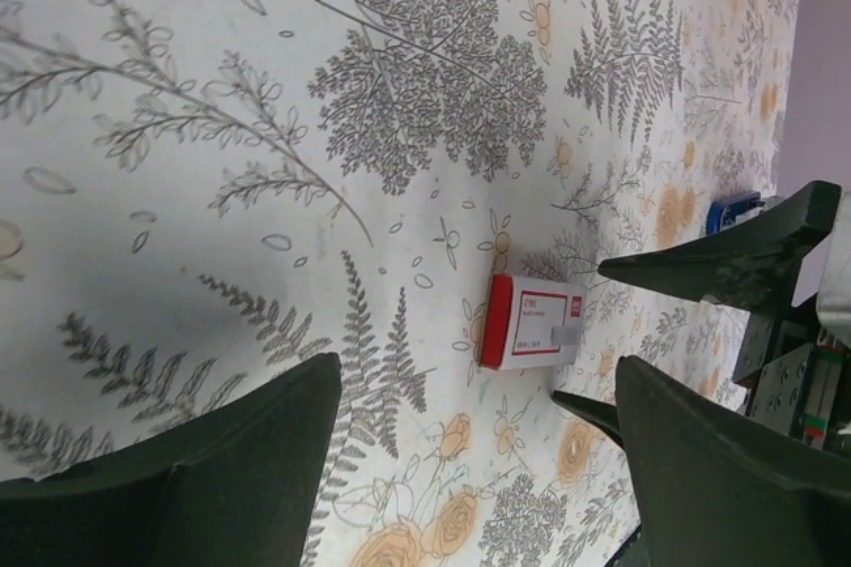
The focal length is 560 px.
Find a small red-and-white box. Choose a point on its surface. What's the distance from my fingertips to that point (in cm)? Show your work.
Where the fingertips would meet: pixel (478, 363), depth ~ 14.9 cm
Small red-and-white box: pixel (535, 306), depth ~ 24.2 cm
Ahead = object depth - fingertip depth = 24.2 - 14.9 = 9.3 cm
Right of the fingertips ~ 2.3 cm
Down from the fingertips ~ -1.3 cm
Straight-line distance = sqrt(ahead**2 + right**2 + down**2) = sqrt(9.3**2 + 2.3**2 + (-1.3)**2) = 9.7 cm
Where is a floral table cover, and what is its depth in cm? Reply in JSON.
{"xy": [258, 154], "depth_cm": 14.1}
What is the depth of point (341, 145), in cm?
16.1
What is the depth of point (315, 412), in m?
0.126
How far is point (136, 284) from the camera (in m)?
0.123
